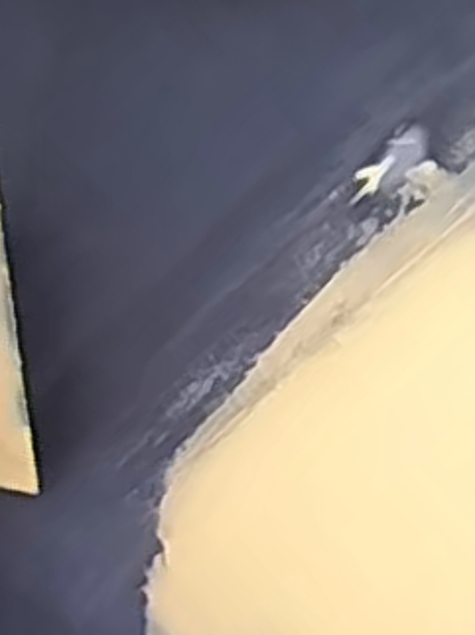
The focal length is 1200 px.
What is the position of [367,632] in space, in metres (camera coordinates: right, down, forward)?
(0.050, 0.122, 0.464)

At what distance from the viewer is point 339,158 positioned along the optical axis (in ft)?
1.594

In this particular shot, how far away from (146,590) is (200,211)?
15.3 centimetres

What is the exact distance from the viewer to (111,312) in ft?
1.592

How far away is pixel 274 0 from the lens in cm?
50.7

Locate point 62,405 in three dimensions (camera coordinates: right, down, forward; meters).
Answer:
(-0.071, 0.035, 0.480)

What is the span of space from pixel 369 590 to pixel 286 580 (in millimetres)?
32

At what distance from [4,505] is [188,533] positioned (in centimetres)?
7.3

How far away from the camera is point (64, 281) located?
48.9 centimetres

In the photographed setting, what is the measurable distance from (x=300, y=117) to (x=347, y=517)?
162 mm

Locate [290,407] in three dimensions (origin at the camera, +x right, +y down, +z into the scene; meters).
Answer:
(0.021, 0.035, 0.471)

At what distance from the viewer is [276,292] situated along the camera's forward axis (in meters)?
0.478

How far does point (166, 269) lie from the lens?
1.597ft

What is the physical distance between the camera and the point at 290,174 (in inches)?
19.17

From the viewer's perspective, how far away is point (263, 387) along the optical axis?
47.2 centimetres

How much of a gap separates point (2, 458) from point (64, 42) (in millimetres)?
181

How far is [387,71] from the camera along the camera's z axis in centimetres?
49.3

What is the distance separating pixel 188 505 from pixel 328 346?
83 mm
